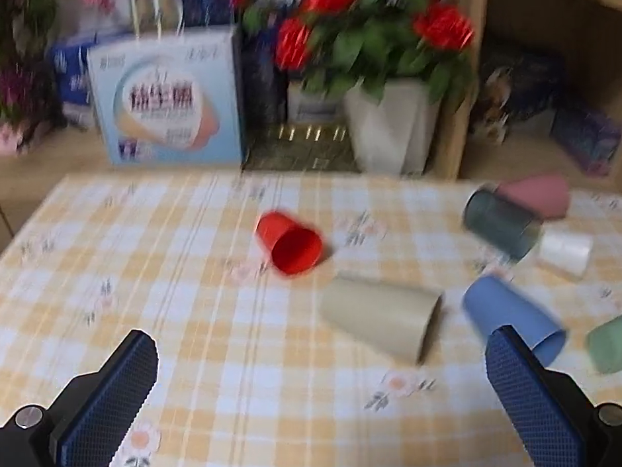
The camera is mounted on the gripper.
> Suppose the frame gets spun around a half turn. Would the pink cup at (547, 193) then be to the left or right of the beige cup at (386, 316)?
Left
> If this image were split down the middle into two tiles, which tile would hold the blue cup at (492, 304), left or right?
Right
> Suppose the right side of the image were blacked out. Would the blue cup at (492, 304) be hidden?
Yes
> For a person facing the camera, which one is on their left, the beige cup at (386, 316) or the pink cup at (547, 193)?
The pink cup
